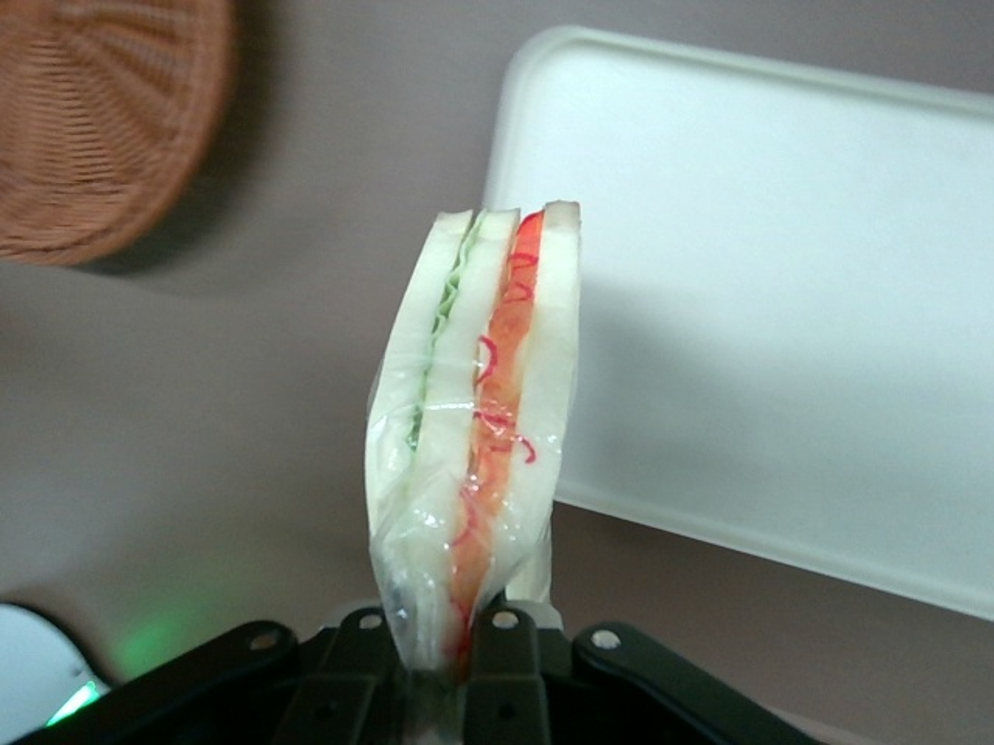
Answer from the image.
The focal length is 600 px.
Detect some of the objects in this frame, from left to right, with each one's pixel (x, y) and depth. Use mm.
1. brown wicker basket: [109, 109], 366 mm
2. white plastic tray: [788, 318], 332 mm

